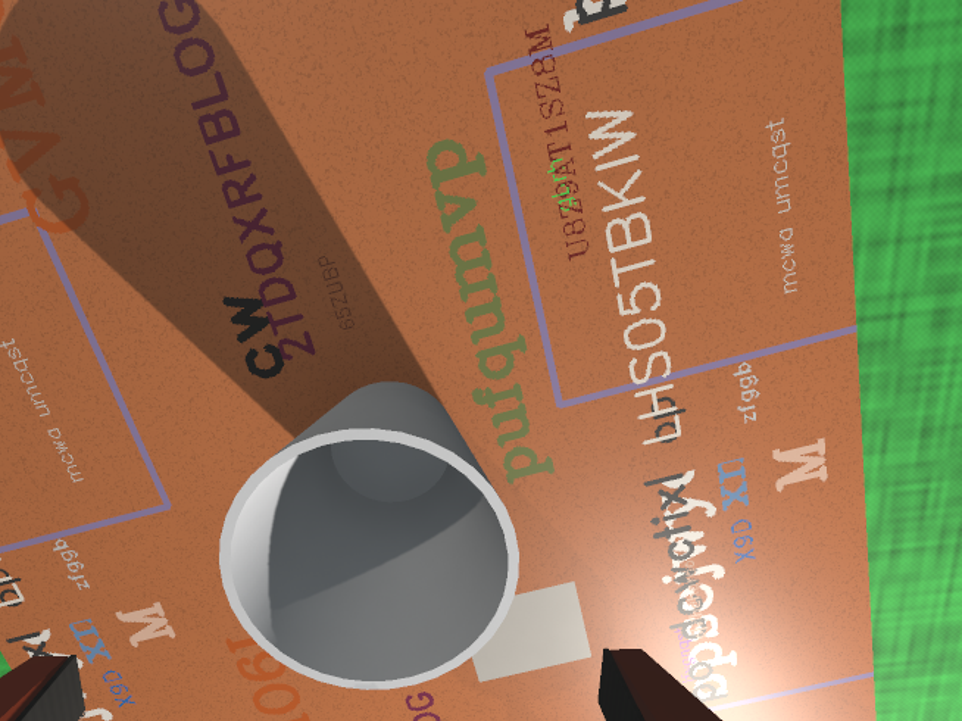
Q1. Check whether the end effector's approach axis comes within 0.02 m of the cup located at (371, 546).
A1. no

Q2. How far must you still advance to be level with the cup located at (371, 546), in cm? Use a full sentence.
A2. For the fingertips to be even with the cup located at (371, 546), the arm must advance 11.7 cm.

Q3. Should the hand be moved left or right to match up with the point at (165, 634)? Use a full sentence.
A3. Aligning the TCP with the point at (165, 634) requires a shift to the left.

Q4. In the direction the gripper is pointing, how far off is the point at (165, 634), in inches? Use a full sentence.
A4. Moving straight along its axis, the tool tip reaches the level of the point at (165, 634) after 6.2 in.

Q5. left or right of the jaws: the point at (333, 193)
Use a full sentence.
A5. From the hand's current position, the point at (333, 193) is to the left.

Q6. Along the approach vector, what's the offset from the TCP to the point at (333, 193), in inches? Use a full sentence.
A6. Along the gripper's pointing direction, the point at (333, 193) lies ahead of the fingertips by 5.8 in.

